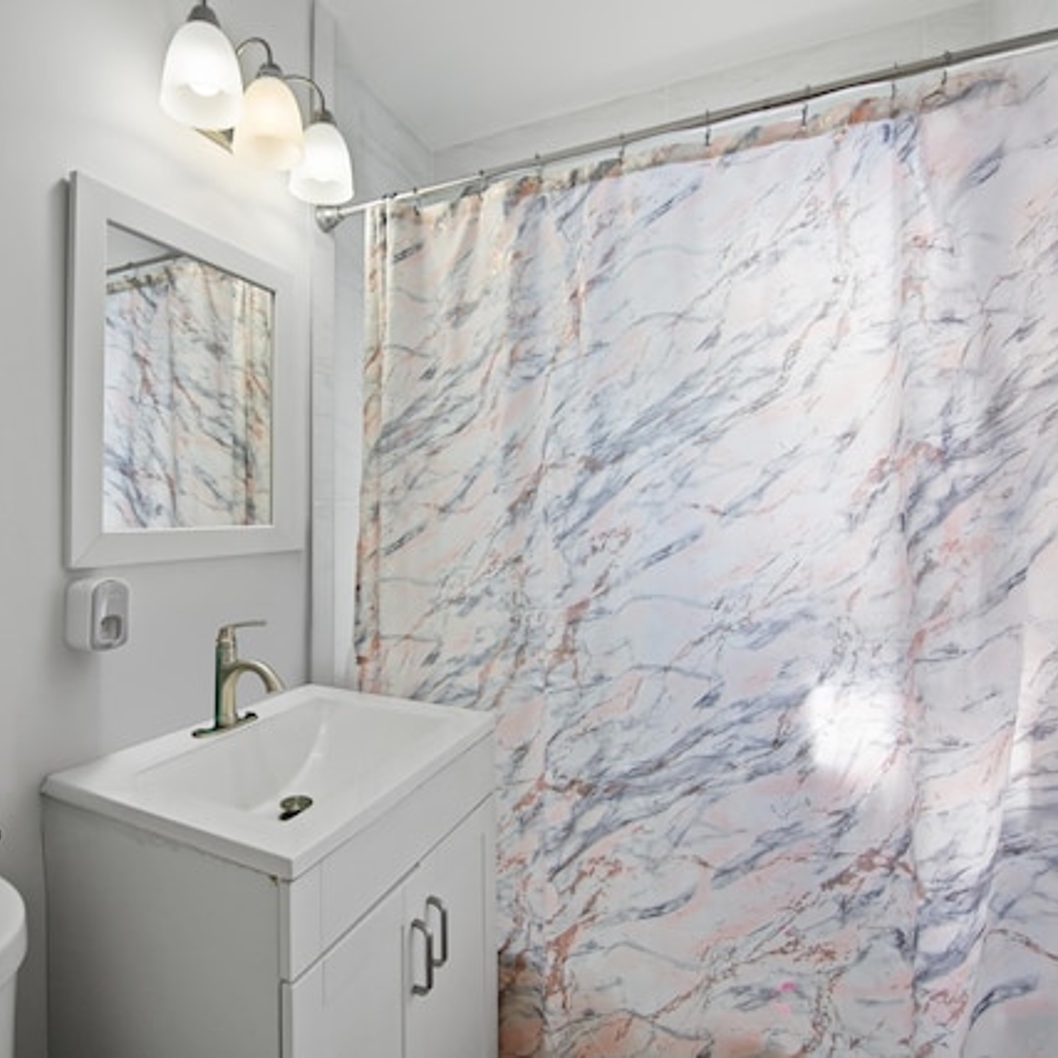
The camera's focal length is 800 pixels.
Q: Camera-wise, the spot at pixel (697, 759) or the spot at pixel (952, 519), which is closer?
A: spot at pixel (952, 519)
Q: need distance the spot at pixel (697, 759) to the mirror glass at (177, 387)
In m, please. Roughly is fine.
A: 1.0
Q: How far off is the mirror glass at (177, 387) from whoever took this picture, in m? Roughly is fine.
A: 1.2
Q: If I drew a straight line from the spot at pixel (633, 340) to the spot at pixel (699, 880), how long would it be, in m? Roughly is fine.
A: 0.9
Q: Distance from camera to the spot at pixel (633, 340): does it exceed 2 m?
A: Nope.
